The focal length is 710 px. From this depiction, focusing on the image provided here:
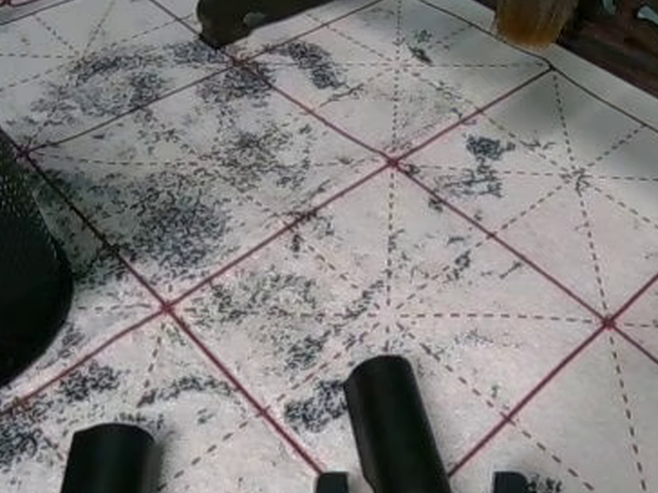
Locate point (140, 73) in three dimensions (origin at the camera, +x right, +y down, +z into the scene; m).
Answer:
(-0.082, -0.076, 0.322)

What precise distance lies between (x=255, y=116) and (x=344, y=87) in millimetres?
41

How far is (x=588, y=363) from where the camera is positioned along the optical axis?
21.0cm

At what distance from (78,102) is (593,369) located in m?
0.23

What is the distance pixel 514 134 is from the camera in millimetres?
284

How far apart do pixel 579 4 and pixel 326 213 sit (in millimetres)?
111

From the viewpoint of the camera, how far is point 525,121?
290 millimetres

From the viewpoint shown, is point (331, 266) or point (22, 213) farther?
point (331, 266)

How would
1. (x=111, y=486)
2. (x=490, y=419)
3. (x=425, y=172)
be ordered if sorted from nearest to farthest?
(x=111, y=486), (x=490, y=419), (x=425, y=172)

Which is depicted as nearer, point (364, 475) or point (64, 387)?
point (364, 475)

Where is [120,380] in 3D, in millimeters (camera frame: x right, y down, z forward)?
(-62, 40, 216)

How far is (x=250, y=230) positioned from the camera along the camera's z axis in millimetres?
254

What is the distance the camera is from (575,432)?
0.20 meters

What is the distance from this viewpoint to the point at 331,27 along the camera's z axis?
1.127ft

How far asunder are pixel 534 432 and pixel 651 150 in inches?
5.54

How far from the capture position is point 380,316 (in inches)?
8.92

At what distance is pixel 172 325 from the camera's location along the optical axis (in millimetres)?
228

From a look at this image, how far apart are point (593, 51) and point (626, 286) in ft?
0.26

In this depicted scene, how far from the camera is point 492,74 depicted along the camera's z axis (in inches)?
12.32

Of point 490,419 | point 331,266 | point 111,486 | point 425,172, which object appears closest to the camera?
point 111,486

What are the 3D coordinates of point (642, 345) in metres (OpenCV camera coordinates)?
(0.099, 0.031, 0.214)

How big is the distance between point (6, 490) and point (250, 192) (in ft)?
0.41
